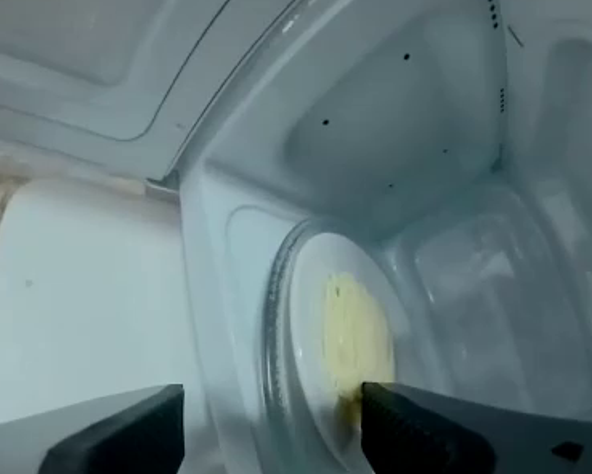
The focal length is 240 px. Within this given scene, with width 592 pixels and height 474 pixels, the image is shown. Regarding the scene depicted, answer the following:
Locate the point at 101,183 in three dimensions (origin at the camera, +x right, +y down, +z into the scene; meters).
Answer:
(-0.108, -0.033, 0.112)

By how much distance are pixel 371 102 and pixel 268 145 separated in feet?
0.19

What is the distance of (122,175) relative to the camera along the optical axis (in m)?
0.12

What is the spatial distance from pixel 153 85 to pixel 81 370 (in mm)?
129

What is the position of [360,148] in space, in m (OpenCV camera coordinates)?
(0.040, -0.055, 0.147)

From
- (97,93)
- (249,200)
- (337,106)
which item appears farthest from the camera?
(249,200)

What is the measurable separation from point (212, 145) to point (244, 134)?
1.7 centimetres

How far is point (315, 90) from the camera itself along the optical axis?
108 millimetres

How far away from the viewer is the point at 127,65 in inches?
3.05

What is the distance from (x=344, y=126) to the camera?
0.429 ft

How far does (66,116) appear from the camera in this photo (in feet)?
0.26

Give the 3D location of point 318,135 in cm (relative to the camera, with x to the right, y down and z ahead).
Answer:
(1.3, -5.6, 13.1)

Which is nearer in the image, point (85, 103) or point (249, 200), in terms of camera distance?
point (85, 103)

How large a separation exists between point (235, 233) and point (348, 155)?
8.5 cm

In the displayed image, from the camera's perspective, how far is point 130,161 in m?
0.11

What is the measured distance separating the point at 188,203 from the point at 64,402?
0.11 meters

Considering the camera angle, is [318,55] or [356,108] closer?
[318,55]

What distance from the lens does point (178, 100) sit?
0.323 feet

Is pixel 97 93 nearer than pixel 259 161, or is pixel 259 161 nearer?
pixel 97 93

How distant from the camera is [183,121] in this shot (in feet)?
0.35

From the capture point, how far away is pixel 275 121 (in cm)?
11.7

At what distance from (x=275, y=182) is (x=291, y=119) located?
0.04m

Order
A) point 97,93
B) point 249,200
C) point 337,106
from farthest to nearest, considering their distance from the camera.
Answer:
point 249,200, point 337,106, point 97,93
